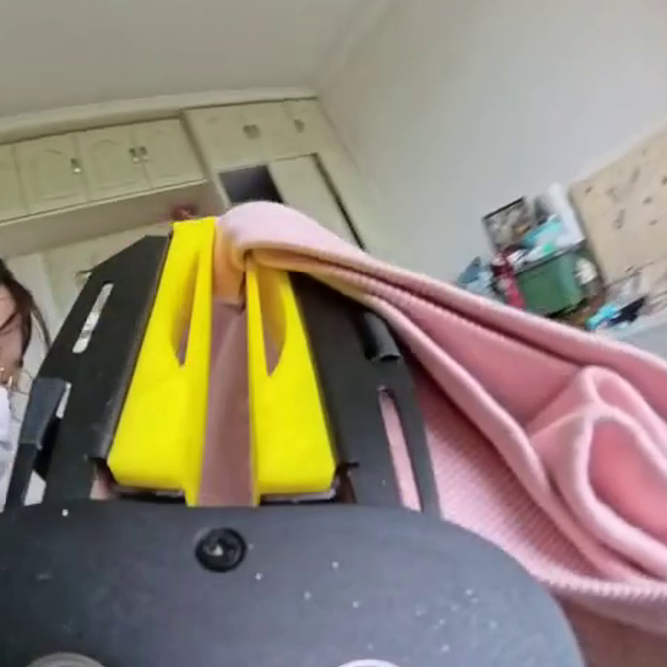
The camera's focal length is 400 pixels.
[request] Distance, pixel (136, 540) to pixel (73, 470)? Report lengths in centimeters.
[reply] The distance is about 2 centimeters.
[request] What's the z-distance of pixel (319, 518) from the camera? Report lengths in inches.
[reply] Estimated at 2 inches.
